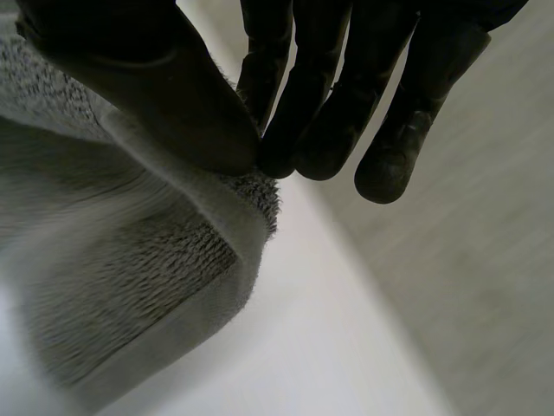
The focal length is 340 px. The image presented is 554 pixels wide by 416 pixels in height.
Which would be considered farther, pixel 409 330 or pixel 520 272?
pixel 409 330

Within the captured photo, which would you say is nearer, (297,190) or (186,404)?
(186,404)

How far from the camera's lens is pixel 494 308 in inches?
19.97

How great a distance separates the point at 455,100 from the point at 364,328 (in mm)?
378

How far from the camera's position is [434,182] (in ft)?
1.799

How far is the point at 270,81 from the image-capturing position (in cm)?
14.4

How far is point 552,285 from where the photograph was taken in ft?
1.530

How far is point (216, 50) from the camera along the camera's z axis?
78.7cm

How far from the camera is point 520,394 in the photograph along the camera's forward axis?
0.493 m

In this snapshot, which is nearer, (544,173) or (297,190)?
(544,173)

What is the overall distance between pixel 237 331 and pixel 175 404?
0.096 metres

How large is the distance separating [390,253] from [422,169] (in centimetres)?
15.2

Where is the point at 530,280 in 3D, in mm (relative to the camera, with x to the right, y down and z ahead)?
(365, 107, 481)

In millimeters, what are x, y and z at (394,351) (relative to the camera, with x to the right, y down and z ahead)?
(190, 231, 536)

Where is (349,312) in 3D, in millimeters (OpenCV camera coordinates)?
(113, 160, 509)

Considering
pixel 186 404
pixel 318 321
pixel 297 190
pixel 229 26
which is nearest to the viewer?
pixel 186 404

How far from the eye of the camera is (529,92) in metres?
0.473

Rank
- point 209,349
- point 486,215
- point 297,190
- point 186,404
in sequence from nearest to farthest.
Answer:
point 186,404, point 209,349, point 486,215, point 297,190

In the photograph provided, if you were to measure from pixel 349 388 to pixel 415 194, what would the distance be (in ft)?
1.056

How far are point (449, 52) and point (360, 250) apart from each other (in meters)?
0.551

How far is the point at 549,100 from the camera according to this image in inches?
18.16

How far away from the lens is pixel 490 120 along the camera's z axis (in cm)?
50.1

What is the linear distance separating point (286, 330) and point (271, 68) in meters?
0.312
